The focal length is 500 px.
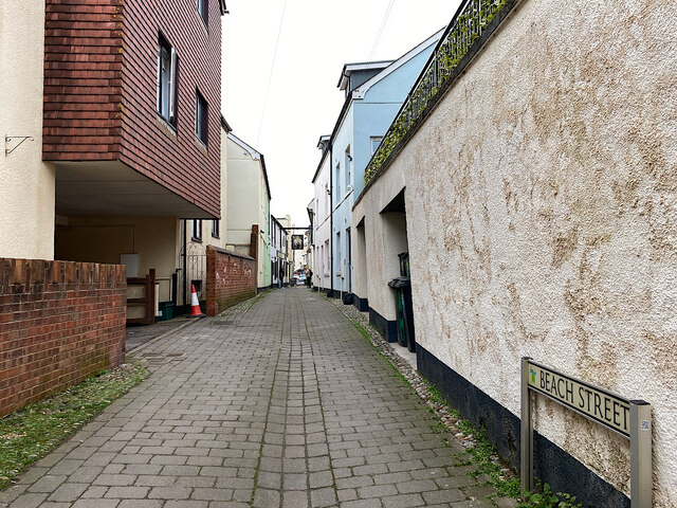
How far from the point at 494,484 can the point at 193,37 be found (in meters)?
10.7

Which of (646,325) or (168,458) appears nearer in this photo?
(646,325)

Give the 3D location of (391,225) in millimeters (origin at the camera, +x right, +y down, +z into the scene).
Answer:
(940, -493, 8859)

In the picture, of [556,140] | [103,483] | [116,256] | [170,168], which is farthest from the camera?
[116,256]

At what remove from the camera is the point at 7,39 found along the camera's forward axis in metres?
5.97

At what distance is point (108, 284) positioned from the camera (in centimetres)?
645

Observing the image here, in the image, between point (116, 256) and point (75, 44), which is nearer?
point (75, 44)

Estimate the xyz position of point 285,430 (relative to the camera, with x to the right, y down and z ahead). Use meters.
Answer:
(-0.48, 1.59, 4.54)

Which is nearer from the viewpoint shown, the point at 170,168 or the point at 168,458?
the point at 168,458

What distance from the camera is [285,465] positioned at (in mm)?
3771

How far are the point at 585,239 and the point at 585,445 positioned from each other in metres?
1.02

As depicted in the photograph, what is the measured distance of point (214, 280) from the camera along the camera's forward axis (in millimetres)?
13234

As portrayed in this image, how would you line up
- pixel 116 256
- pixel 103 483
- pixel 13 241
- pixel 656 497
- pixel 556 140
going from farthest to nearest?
pixel 116 256 → pixel 13 241 → pixel 103 483 → pixel 556 140 → pixel 656 497

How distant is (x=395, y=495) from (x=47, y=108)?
22.0 ft

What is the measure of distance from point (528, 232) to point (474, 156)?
113 cm

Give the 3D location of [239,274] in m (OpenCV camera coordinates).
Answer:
(-3.45, 0.72, 17.56)

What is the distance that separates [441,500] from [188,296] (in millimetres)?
12496

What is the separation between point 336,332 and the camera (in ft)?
34.2

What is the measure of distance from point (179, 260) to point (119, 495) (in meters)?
10.9

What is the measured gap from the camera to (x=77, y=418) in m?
4.45

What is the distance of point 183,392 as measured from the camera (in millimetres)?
5523

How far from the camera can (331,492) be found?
3307mm

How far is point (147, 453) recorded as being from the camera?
375 centimetres
